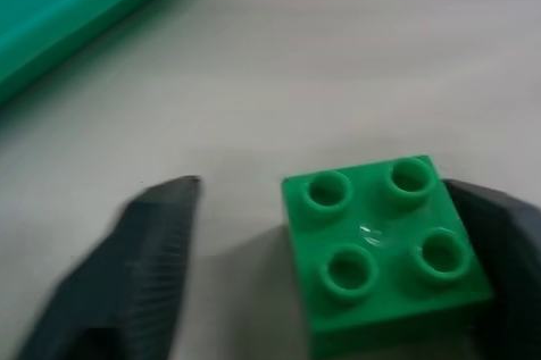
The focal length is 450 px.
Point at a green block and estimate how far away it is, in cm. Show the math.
Location: (385, 253)
Edge pixels: (373, 163), (404, 339)
Apparent span = sqrt((404 - 373)**2 + (339 - 163)**2) = 179 px
True span ~ 3.3 cm
Distance = focal length * true span / apparent span = 450 * 3.3 / 179 = 8.3 cm
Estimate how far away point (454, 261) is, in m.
0.077
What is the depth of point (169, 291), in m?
0.077
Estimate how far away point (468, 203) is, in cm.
8.7
